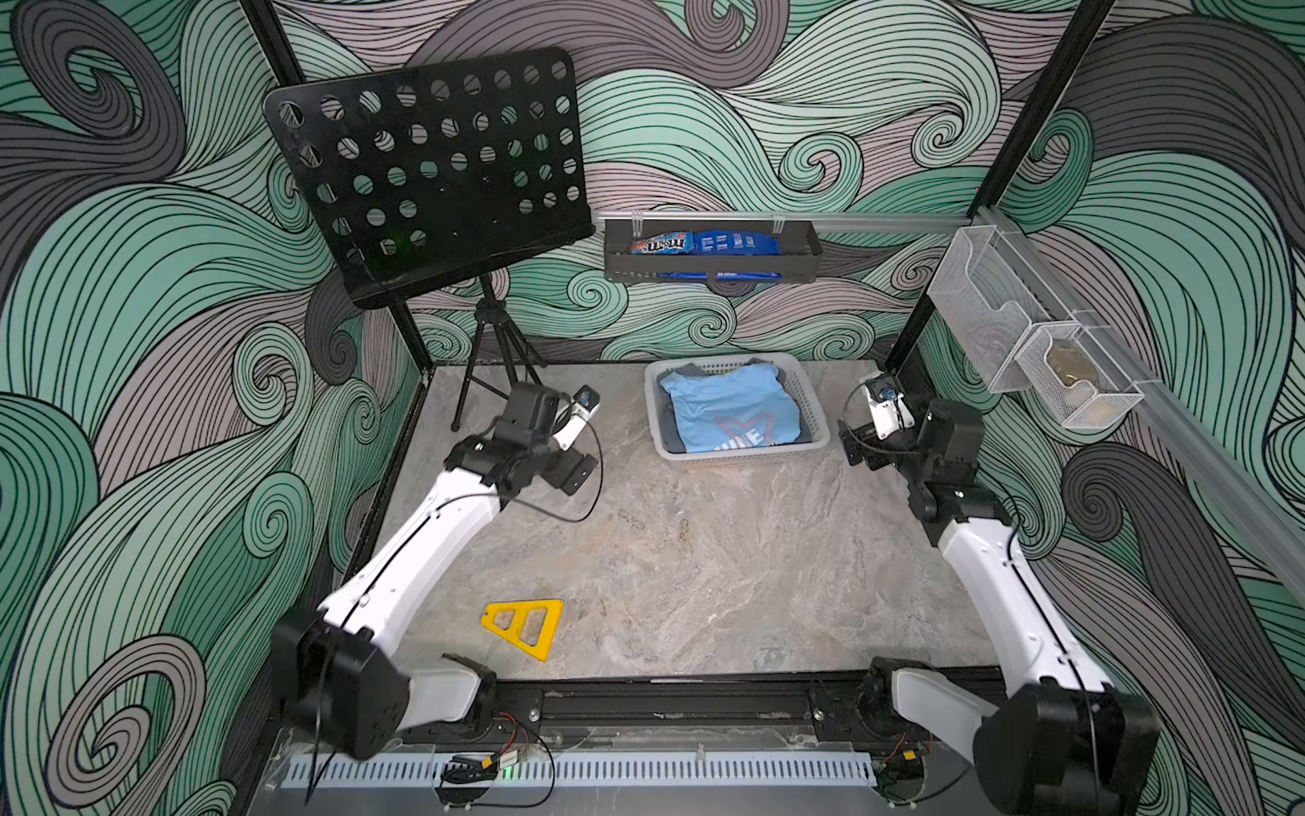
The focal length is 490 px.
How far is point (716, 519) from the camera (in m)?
0.968
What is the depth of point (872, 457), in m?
0.731
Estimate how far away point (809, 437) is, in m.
1.009
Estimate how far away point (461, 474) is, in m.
0.527
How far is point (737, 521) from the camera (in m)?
0.970
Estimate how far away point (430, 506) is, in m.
0.495
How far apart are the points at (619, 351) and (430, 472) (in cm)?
52.2
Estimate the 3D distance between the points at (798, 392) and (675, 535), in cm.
41.2
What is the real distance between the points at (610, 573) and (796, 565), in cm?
34.3
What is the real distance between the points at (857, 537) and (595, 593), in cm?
50.3
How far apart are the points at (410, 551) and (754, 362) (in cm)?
82.7
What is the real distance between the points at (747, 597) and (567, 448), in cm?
43.4
